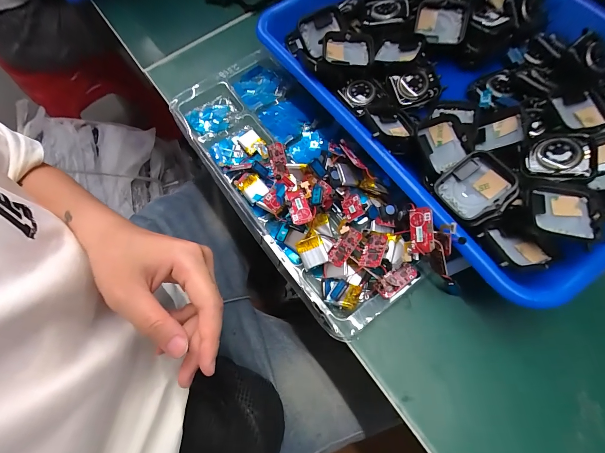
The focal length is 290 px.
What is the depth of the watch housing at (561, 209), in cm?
18.2
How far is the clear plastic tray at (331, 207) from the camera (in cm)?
23.1
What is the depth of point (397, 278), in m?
0.194
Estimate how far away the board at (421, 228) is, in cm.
18.4
